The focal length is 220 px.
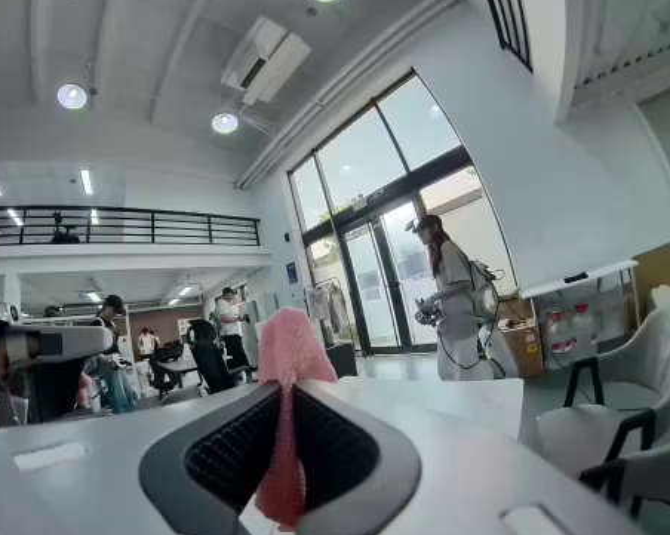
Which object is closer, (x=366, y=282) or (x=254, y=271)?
(x=366, y=282)

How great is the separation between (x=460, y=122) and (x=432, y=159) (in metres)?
0.635

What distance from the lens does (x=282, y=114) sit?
13.749 feet

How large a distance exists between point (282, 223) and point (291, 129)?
1.941 m

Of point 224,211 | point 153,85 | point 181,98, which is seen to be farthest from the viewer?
point 224,211

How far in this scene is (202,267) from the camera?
3.961m

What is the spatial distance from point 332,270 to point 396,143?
96.11 inches

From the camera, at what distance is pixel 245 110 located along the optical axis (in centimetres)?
382.5

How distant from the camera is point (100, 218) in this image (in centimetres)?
268.3

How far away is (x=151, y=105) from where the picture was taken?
119.61 inches

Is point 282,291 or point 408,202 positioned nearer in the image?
point 408,202

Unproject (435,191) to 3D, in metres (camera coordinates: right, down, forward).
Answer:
(1.423, -1.047, 3.067)

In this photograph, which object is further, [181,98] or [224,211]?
[224,211]

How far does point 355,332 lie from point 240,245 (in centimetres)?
297.8

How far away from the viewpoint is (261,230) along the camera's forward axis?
206.96 inches

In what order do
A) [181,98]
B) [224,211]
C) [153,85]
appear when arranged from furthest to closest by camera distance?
1. [224,211]
2. [181,98]
3. [153,85]

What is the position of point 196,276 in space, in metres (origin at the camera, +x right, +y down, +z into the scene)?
(-3.441, 0.214, 4.949)

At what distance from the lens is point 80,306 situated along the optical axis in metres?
3.686

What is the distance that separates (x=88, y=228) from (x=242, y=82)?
11.851ft

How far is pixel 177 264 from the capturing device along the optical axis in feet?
11.606

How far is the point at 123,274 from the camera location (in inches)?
131.15

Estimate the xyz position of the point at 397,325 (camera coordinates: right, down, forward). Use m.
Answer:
(0.985, 0.879, 3.447)

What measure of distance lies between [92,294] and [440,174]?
7211 millimetres
